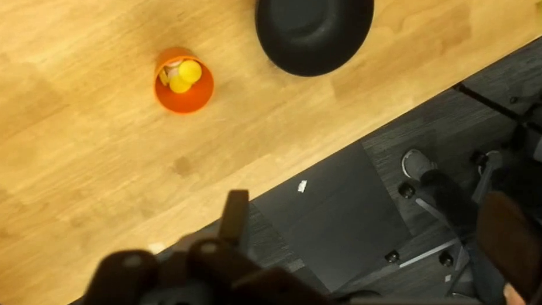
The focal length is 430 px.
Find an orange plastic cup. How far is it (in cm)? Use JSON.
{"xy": [187, 102], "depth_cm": 57.9}
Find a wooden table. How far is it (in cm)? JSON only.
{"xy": [52, 146], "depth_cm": 61.0}
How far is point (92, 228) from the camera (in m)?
0.691
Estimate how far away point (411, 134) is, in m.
1.798
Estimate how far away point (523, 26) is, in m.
0.770
